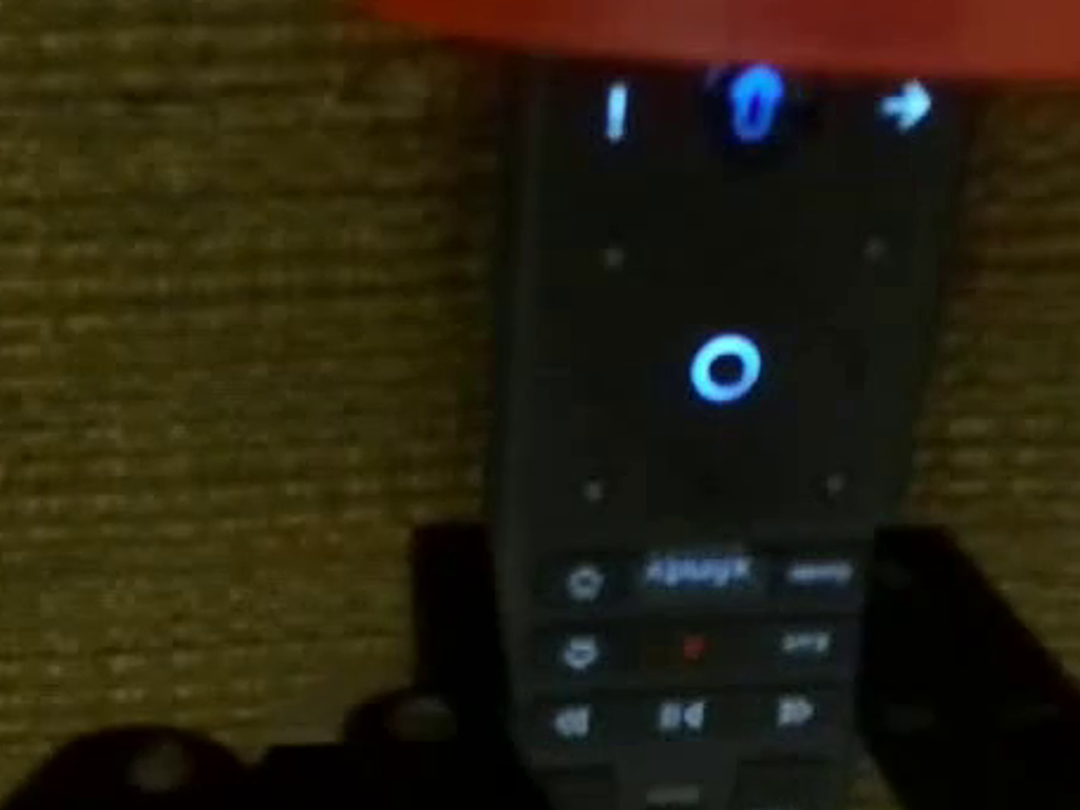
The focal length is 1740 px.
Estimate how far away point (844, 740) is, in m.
0.182
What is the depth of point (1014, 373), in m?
0.195
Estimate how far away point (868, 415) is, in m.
0.167
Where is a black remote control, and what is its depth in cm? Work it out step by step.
Pixel: (723, 292)
Endpoints: (491, 484), (886, 525)
Size in pixels = √((886 − 491)² + (525 − 484)²) = 397 px
Physical size ≈ 3.9 cm
Distance = focal length × physical size ÷ size in pixels = 1740 × 3.9 ÷ 397 = 17.1 cm
